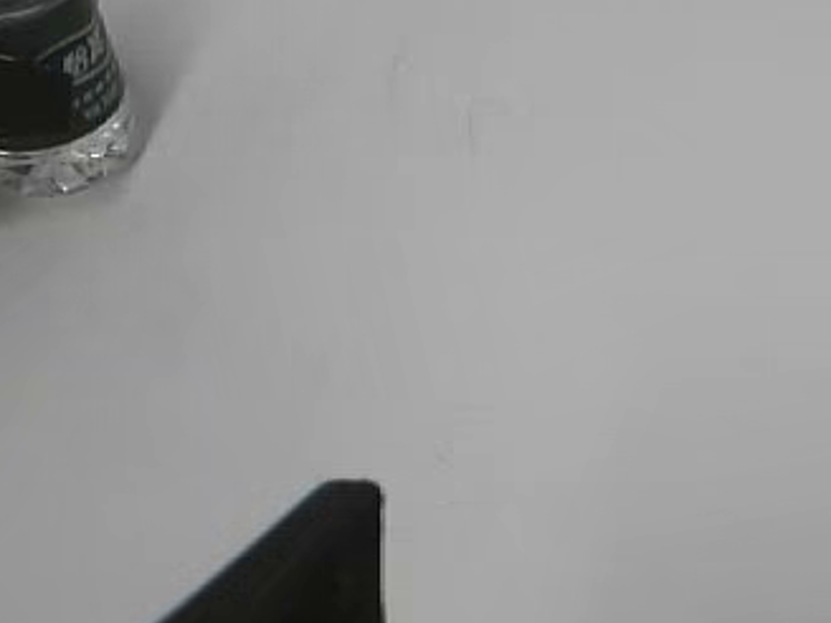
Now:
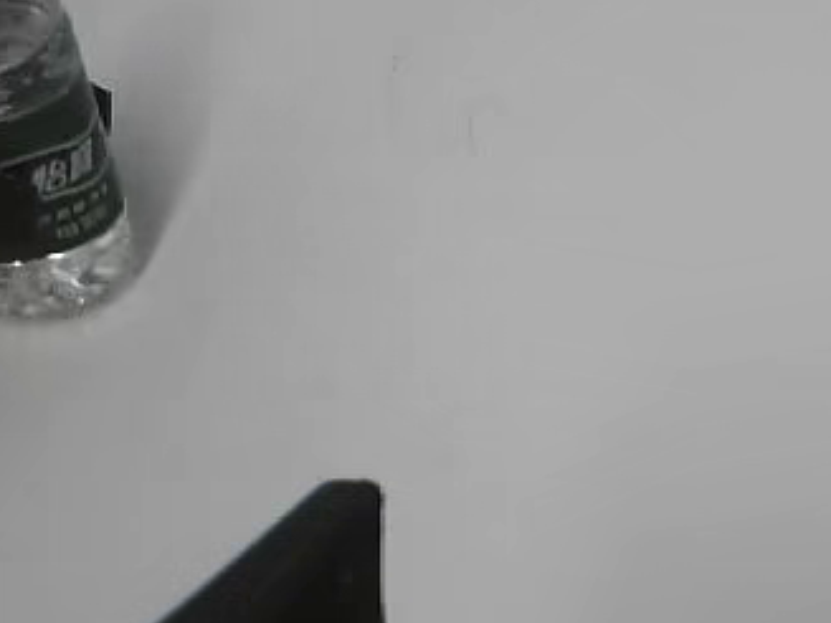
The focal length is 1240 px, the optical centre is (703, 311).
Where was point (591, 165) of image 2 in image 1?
[589, 164]
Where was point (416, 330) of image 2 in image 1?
[413, 328]
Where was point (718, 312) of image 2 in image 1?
[716, 311]
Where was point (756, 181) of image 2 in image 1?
[754, 179]
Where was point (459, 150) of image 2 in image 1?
[457, 148]
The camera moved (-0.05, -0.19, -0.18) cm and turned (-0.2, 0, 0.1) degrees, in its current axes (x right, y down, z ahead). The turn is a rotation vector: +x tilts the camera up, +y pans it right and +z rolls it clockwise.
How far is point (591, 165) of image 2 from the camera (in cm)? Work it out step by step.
Match in image 1: (589, 164)
Lens distortion: small
With the camera's turn undone = (589, 164) rotated by (0.2, 0, -0.1) degrees = (589, 160)
Disparity in y = 160 - 165 = -5 px, too small to triangulate
Depth by eye: about 51.2 cm
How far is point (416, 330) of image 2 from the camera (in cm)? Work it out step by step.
Match in image 1: (413, 328)
Lens distortion: small
With the camera's turn undone = (413, 328) rotated by (0.2, 0, -0.1) degrees = (413, 324)
Disparity in y = 324 - 330 = -6 px, too small to triangulate
Depth by eye: about 44.9 cm
